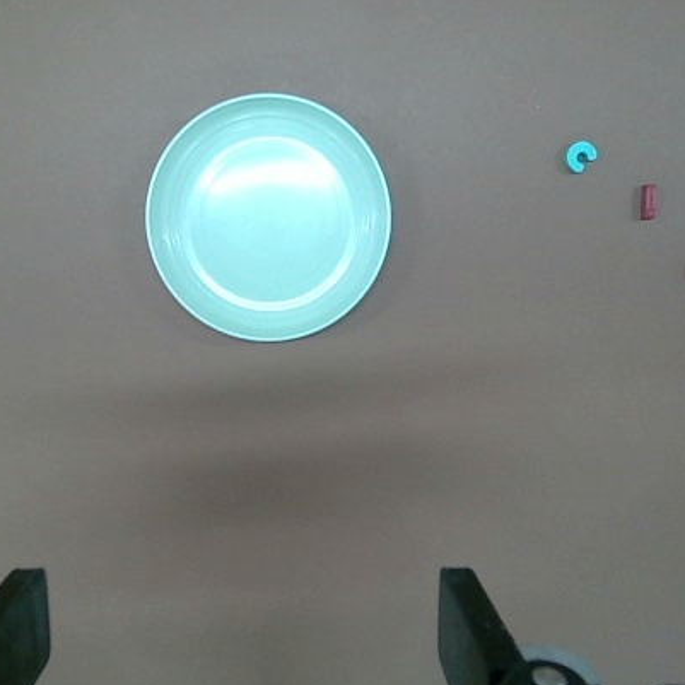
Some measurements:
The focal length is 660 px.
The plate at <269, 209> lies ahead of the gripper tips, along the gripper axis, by 39.9 cm.
